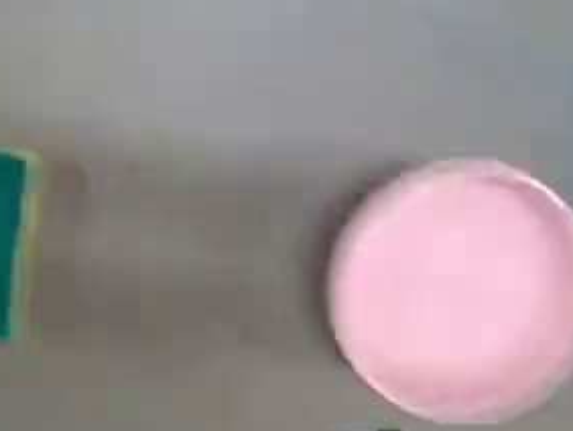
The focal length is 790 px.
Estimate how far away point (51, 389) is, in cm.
46.0
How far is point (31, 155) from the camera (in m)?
0.422
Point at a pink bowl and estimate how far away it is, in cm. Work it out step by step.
Position in the image: (464, 279)
Edges: (464, 161), (464, 421)
Span in pixels = 421 - 161 = 260 px
True span ≈ 13.7 cm
Depth = focal length · true span / span in pixels = 790 · 13.7 / 260 = 41.6 cm
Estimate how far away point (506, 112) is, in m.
0.437
